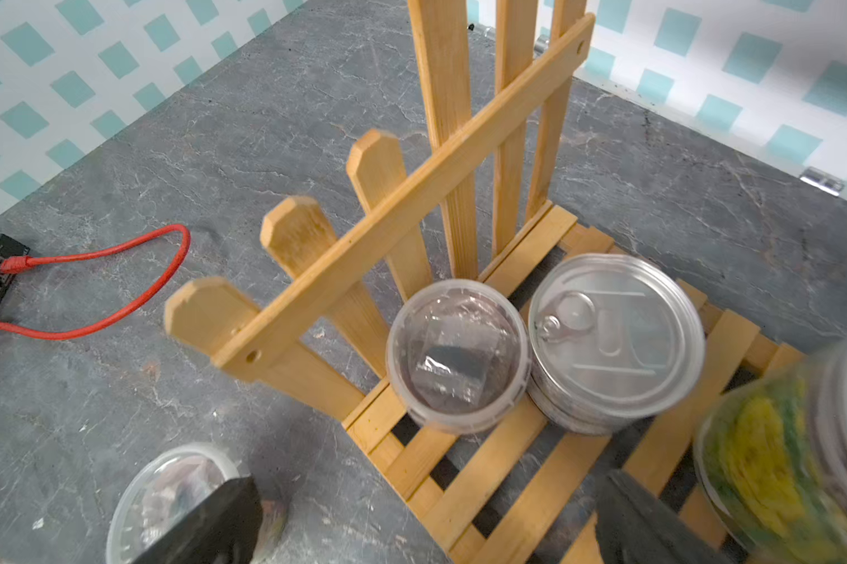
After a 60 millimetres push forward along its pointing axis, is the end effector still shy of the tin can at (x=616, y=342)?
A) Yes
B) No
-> A
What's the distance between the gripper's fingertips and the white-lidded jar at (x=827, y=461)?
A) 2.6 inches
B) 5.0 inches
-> B
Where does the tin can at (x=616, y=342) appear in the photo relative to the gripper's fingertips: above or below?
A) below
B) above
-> B
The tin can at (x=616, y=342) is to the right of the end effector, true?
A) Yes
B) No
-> A
